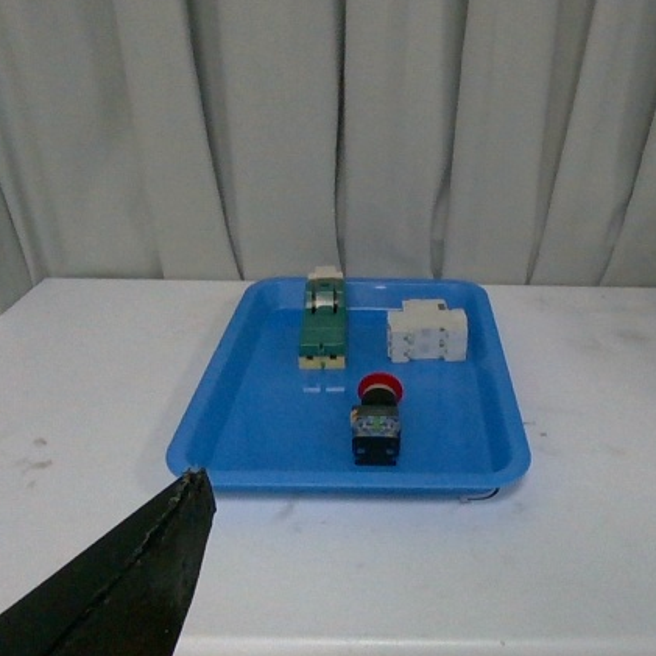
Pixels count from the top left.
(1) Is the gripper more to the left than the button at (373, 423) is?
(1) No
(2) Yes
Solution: (1) No
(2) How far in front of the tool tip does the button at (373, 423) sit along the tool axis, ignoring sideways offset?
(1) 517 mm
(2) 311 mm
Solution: (2) 311 mm
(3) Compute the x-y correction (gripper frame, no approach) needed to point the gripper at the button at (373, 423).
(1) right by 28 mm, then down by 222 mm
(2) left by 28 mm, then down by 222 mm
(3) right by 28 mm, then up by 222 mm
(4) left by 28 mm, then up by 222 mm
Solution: (2) left by 28 mm, then down by 222 mm
